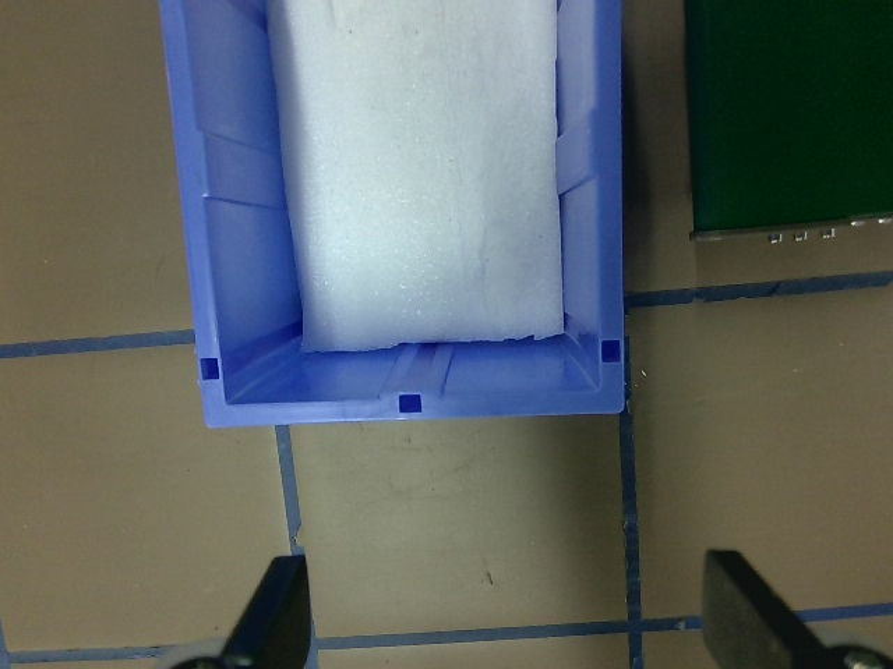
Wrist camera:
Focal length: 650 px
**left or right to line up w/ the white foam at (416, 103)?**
left

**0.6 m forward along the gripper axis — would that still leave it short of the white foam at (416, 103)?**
no

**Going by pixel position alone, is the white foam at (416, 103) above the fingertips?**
yes

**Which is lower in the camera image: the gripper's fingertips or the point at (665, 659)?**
the point at (665, 659)

